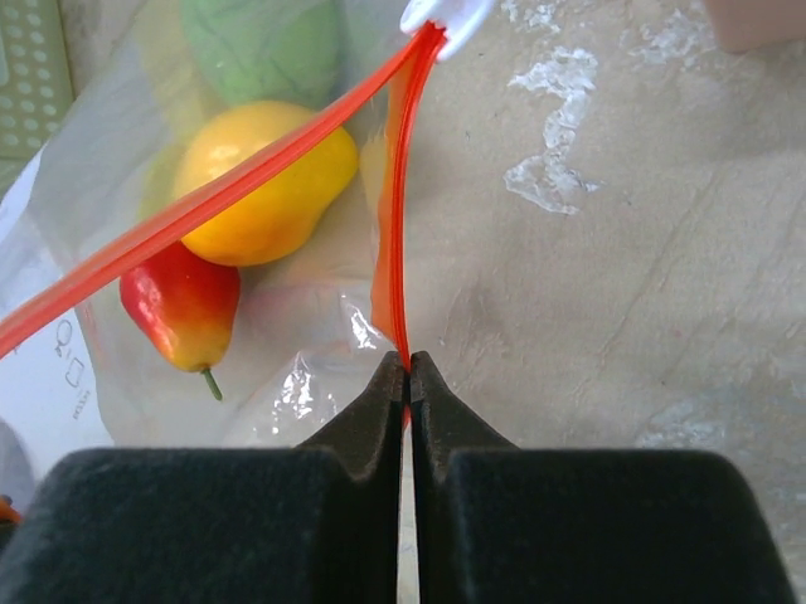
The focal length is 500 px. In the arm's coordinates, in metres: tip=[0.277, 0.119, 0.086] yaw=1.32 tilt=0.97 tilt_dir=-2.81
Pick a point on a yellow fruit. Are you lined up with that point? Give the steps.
Yellow fruit: at (280, 209)
Spot straight below the gripper: (520, 327)
Gap right in the image ≈ -0.090 m
Gap up in the image ≈ 0.050 m
Image right, in the arm's axes = (cos(yaw), sin(yaw)) = (cos(1.32), sin(1.32)) = (0.248, 0.969)
Image up, in the arm's axes = (-sin(yaw), cos(yaw)) = (-0.969, 0.248)
Move = gap right × image right + gap up × image up = -0.090 × (0.248, 0.969) + 0.050 × (-0.969, 0.248) = (-0.071, -0.075) m
Target = tip + move = (0.277, 0.119) + (-0.071, -0.075) = (0.206, 0.044) m
Length of the move = √((-0.071)² + (-0.075)²) = 0.103 m
Lined up (within 0.02 m)? 0.103 ≥ 0.02, so no
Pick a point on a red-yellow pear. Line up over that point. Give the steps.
Red-yellow pear: at (181, 302)
Spot straight below the gripper: (520, 327)
Gap right in the image ≈ -0.150 m
Gap up in the image ≈ 0.006 m
Image right, in the arm's axes = (cos(yaw), sin(yaw)) = (cos(1.32), sin(1.32)) = (0.248, 0.969)
Image up, in the arm's axes = (-sin(yaw), cos(yaw)) = (-0.969, 0.248)
Move = gap right × image right + gap up × image up = -0.150 × (0.248, 0.969) + 0.006 × (-0.969, 0.248) = (-0.043, -0.144) m
Target = tip + move = (0.277, 0.119) + (-0.043, -0.144) = (0.234, -0.025) m
Length of the move = √((-0.043)² + (-0.144)²) = 0.150 m
Lined up before moving (within 0.02 m)? 0.150 ≥ 0.02, so no
